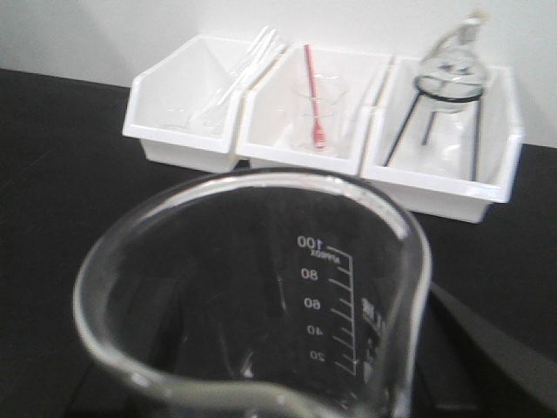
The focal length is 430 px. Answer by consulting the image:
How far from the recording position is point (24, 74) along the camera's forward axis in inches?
34.03

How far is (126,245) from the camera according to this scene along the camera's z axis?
0.340 feet

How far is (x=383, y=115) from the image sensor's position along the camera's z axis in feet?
1.613

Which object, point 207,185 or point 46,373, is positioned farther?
point 207,185

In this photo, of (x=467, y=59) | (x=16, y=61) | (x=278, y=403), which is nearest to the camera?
(x=278, y=403)

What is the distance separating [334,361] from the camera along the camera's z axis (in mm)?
155

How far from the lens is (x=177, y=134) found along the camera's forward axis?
55.0 centimetres

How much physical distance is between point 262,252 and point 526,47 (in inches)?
23.20

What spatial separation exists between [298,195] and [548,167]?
0.601 m

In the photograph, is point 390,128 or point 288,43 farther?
point 288,43

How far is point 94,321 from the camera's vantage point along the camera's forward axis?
0.083 metres

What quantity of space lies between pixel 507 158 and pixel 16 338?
20.17 inches

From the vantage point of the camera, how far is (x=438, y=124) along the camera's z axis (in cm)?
64.0

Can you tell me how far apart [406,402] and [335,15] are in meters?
0.623

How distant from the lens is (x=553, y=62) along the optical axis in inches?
22.56

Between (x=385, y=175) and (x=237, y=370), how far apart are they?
368 millimetres

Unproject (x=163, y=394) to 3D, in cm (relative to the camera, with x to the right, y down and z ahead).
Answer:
(-1.8, 3.2, 6.8)

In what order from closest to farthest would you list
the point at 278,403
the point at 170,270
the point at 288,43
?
the point at 278,403 → the point at 170,270 → the point at 288,43

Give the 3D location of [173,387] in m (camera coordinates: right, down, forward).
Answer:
(-0.016, 0.031, 0.068)

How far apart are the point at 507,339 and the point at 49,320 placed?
1.395 ft

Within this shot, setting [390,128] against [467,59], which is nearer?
[467,59]

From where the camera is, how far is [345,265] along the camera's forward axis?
5.06 inches

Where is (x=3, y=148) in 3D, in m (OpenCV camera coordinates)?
(-0.413, -0.069, 0.650)
